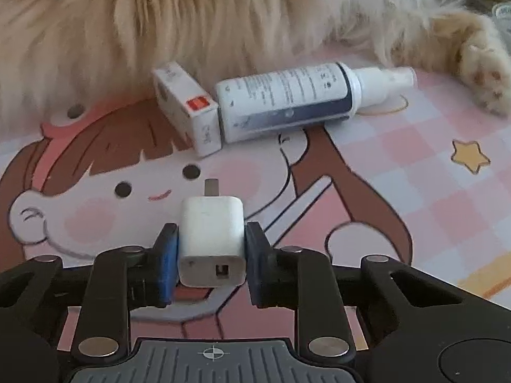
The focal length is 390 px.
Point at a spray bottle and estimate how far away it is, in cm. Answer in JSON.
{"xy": [258, 105], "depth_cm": 19.3}
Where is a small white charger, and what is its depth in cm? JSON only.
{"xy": [212, 228], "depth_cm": 13.3}
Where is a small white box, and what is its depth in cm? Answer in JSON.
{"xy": [188, 107], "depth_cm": 19.3}
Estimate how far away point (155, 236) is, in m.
0.175
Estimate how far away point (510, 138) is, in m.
0.190
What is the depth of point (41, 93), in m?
0.221
